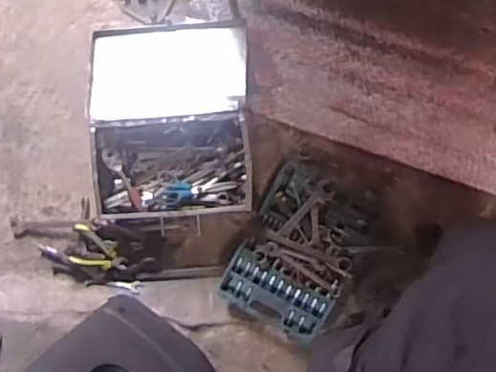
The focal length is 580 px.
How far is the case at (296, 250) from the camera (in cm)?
146.0
